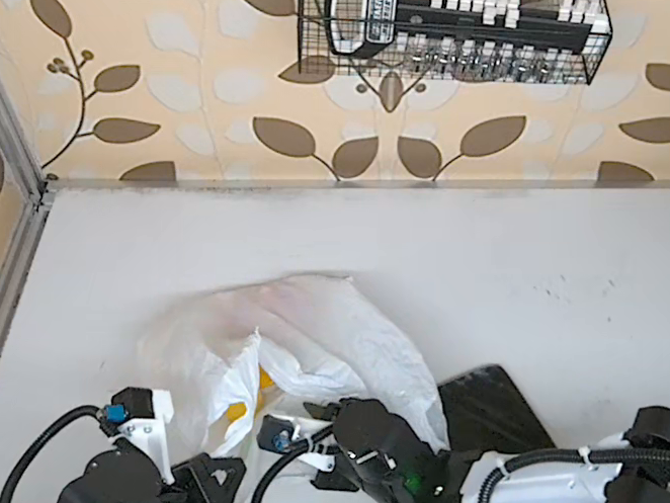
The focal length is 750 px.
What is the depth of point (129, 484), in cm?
53.2
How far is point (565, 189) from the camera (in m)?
1.228
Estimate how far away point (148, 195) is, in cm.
122.7
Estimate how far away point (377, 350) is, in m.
0.841
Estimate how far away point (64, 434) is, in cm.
69.5
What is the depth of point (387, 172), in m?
1.251
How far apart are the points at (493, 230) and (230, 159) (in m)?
0.445
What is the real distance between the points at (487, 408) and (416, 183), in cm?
44.7
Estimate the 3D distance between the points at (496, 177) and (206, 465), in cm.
78.3
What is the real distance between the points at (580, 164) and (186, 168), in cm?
65.6
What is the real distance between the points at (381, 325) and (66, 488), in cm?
44.0
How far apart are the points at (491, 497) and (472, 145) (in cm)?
70.8
